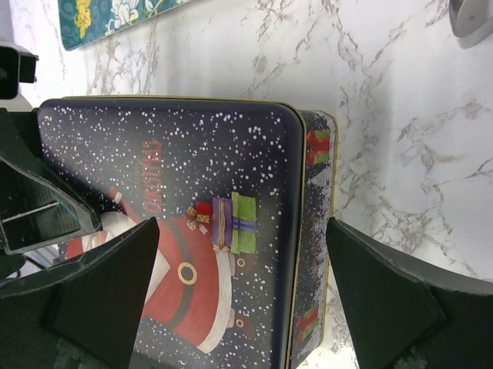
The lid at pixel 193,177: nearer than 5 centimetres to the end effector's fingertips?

yes

